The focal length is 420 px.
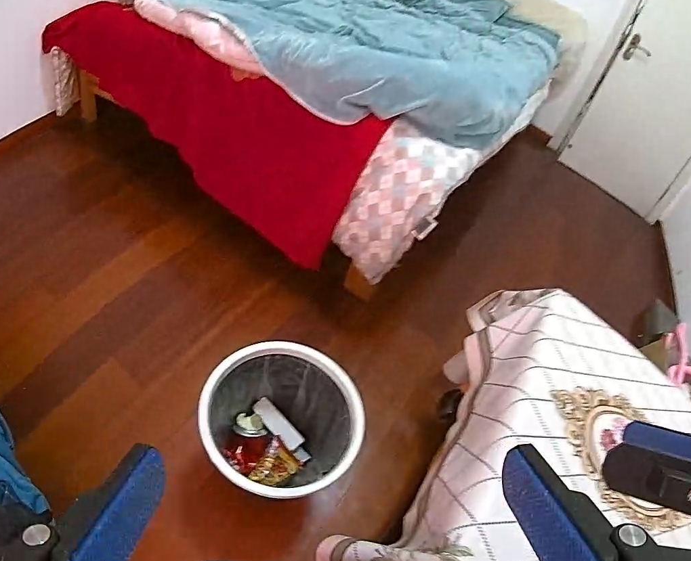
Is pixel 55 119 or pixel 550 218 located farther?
pixel 550 218

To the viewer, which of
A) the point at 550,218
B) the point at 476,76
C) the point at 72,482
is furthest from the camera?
the point at 550,218

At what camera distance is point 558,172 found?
87.20 inches

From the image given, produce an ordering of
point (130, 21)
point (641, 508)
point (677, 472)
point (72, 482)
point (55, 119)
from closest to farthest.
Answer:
point (677, 472) → point (641, 508) → point (72, 482) → point (130, 21) → point (55, 119)

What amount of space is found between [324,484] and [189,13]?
1145 mm

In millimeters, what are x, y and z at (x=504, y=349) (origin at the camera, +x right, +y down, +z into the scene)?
(290, 120, 713)

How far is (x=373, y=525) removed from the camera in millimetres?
756

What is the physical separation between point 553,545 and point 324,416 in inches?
26.00

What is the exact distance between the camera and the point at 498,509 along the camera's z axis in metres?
0.41

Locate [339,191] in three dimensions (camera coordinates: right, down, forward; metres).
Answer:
(-0.013, -0.196, 0.899)

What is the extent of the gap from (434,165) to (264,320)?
54.6 centimetres

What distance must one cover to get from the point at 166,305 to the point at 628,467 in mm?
1018

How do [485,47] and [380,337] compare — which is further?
[485,47]

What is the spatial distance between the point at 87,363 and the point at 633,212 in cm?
302.0

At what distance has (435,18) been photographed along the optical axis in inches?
69.84

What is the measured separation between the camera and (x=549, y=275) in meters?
1.48

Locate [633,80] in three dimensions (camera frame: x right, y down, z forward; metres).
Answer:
(1.691, -1.239, 1.826)

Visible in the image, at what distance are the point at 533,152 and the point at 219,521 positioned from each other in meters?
2.46

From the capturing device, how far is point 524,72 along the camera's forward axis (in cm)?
138.2

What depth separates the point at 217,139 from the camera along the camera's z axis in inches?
39.31

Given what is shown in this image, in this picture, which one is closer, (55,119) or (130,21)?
(130,21)

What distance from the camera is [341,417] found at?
655mm

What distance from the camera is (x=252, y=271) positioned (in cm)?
111.2
